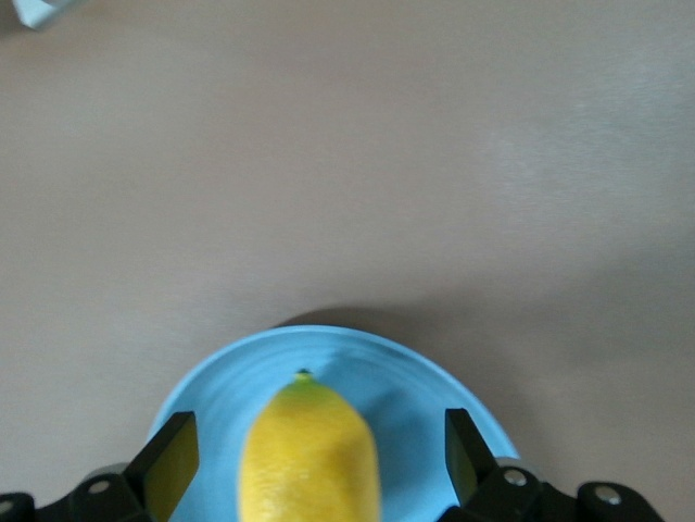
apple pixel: not found
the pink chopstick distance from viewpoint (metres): no pink chopstick in view
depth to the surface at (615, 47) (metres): 0.178
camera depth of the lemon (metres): 0.156
